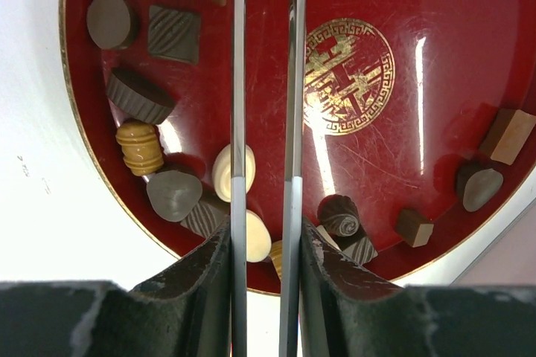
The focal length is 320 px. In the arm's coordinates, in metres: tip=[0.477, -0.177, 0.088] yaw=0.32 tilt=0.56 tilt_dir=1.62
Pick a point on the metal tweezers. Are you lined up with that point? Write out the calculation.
Metal tweezers: at (292, 193)
Going straight down, the gripper lands at: (266, 219)
Error right in the picture ≈ 0.004 m
Error up in the picture ≈ 0.026 m
Picture right, in the arm's axes = (cos(yaw), sin(yaw)) = (cos(0.32), sin(0.32)) = (0.949, 0.315)
Picture up, in the arm's axes = (-sin(yaw), cos(yaw)) = (-0.315, 0.949)
Move = error right × picture right + error up × picture up = 0.004 × (0.949, 0.315) + 0.026 × (-0.315, 0.949) = (-0.004, 0.026) m
New position = tip + move = (0.477, -0.177) + (-0.004, 0.026) = (0.473, -0.151) m
Length of the move = √((-0.004)² + 0.026²) = 0.026 m
Lined up (within 0.02 m)? 0.026 ≥ 0.02, so no
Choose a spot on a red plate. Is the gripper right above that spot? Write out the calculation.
Red plate: at (461, 57)
Going straight down, the gripper lands at: (266, 219)
Error right in the picture ≈ 0.142 m
Error up in the picture ≈ 0.071 m
Picture right, in the arm's axes = (cos(yaw), sin(yaw)) = (cos(0.32), sin(0.32)) = (0.949, 0.315)
Picture up, in the arm's axes = (-sin(yaw), cos(yaw)) = (-0.315, 0.949)
Move = error right × picture right + error up × picture up = 0.142 × (0.949, 0.315) + 0.071 × (-0.315, 0.949) = (0.112, 0.112) m
New position = tip + move = (0.477, -0.177) + (0.112, 0.112) = (0.589, -0.065) m
Length of the move = √(0.112² + 0.112²) = 0.158 m
Lined up (within 0.02 m)? 0.158 ≥ 0.02, so no
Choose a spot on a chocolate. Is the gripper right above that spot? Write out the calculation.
Chocolate: at (135, 94)
Going straight down, the gripper lands at: (266, 219)
Error right in the picture ≈ -0.060 m
Error up in the picture ≈ 0.054 m
Picture right, in the arm's axes = (cos(yaw), sin(yaw)) = (cos(0.32), sin(0.32)) = (0.949, 0.315)
Picture up, in the arm's axes = (-sin(yaw), cos(yaw)) = (-0.315, 0.949)
Move = error right × picture right + error up × picture up = -0.060 × (0.949, 0.315) + 0.054 × (-0.315, 0.949) = (-0.074, 0.032) m
New position = tip + move = (0.477, -0.177) + (-0.074, 0.032) = (0.403, -0.145) m
Length of the move = √((-0.074)² + 0.032²) = 0.081 m
Lined up (within 0.02 m)? 0.081 ≥ 0.02, so no
